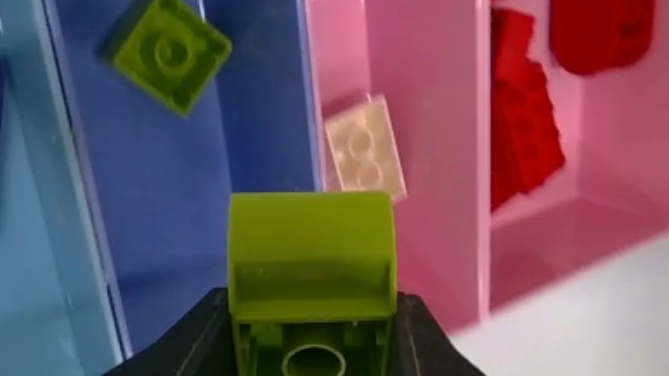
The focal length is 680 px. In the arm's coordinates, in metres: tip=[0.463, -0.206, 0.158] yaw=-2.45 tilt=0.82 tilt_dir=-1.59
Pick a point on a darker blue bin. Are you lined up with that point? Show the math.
Darker blue bin: pixel (162, 170)
Where the gripper would land if it went straight down: (301, 309)
Gap right in the picture ≈ 0.020 m, after correcting for the viewing angle (in raw pixels, the point is left of the landing spot)
Gap up in the picture ≈ 0.005 m
Picture right, in the arm's axes = (cos(yaw), sin(yaw)) = (cos(-2.45), sin(-2.45)) = (-0.770, -0.638)
Picture up, in the arm's axes = (-sin(yaw), cos(yaw)) = (0.638, -0.770)
Move = gap right × picture right + gap up × picture up = 0.020 × (-0.770, -0.638) + 0.005 × (0.638, -0.770) = (-0.012, -0.017) m
New position = tip + move = (0.463, -0.206) + (-0.012, -0.017) = (0.451, -0.223) m
Distance to move = √((-0.012)² + (-0.017)²) = 0.021 m
Lined up (within 0.02 m)? 0.021 ≥ 0.02, so no
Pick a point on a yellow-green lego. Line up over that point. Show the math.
Yellow-green lego: pixel (312, 253)
Where the gripper would land if it went straight down: (301, 309)
Gap right in the picture ≈ -0.008 m
Gap up in the picture ≈ 0.018 m
Picture right, in the arm's axes = (cos(yaw), sin(yaw)) = (cos(-2.45), sin(-2.45)) = (-0.770, -0.638)
Picture up, in the arm's axes = (-sin(yaw), cos(yaw)) = (0.638, -0.770)
Move = gap right × picture right + gap up × picture up = -0.008 × (-0.770, -0.638) + 0.018 × (0.638, -0.770) = (0.018, -0.009) m
New position = tip + move = (0.463, -0.206) + (0.018, -0.009) = (0.481, -0.215) m
Distance to move = √(0.018² + (-0.009)²) = 0.02012 m
Lined up to begin with (within 0.02 m)? 0.02012 ≥ 0.02, so no
